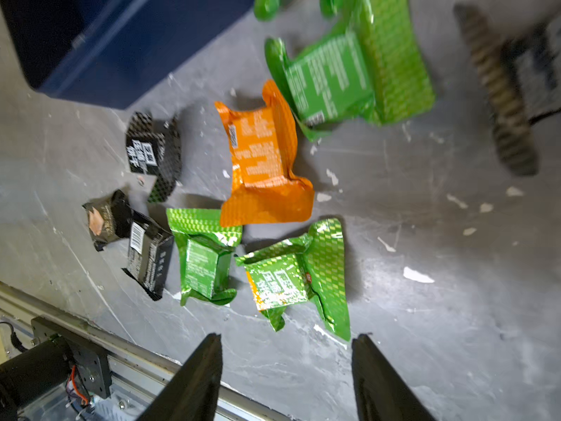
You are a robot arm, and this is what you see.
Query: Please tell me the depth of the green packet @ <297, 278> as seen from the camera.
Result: approximately 0.154 m
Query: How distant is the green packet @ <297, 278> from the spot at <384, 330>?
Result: approximately 0.066 m
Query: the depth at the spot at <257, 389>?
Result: approximately 0.212 m
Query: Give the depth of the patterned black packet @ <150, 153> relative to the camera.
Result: approximately 0.192 m
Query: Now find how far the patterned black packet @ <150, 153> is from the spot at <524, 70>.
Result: approximately 0.226 m
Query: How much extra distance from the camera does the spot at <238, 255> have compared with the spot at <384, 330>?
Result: approximately 0.038 m
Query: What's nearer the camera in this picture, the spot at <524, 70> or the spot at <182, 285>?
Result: the spot at <524, 70>
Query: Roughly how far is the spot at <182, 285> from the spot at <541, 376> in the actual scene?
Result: approximately 0.241 m
